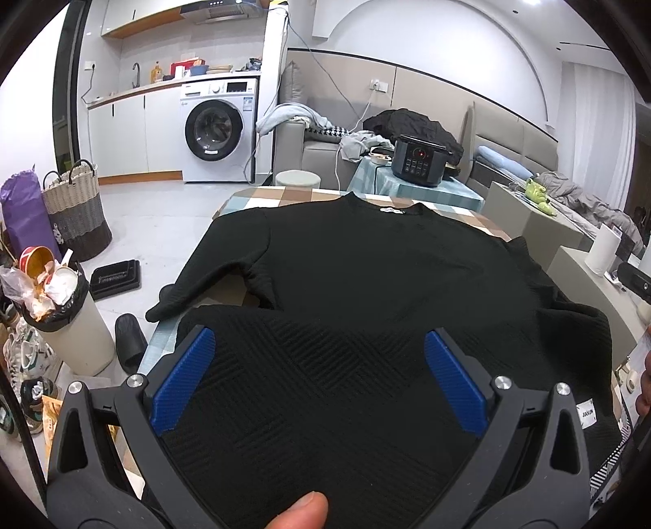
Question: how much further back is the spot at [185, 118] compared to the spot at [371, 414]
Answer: Close to 1848 mm.

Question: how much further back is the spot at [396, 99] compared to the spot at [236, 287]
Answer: Close to 2037 mm.

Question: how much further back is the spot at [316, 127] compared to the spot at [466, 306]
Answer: Close to 1833 mm.

